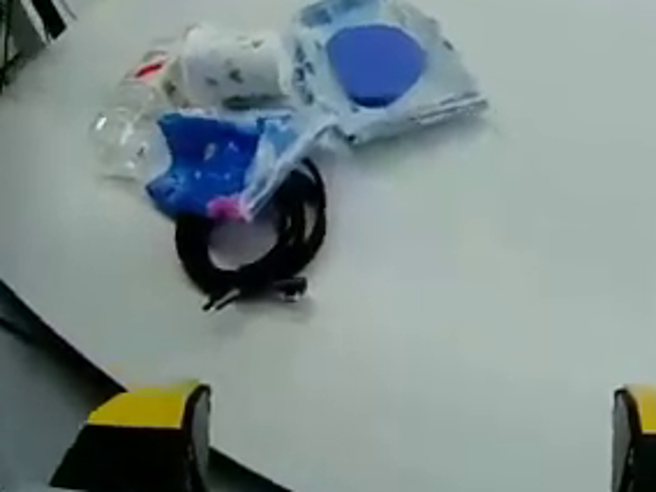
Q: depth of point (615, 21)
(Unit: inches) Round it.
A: Roughly 14 in.
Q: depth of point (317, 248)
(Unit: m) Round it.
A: I'd estimate 0.30 m.
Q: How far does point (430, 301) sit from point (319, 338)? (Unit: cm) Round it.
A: Best guess: 7 cm.
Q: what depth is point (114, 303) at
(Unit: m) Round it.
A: The camera is 0.33 m from point (114, 303).
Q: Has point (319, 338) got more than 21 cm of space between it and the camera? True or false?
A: True.
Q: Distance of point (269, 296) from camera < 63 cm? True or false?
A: True.
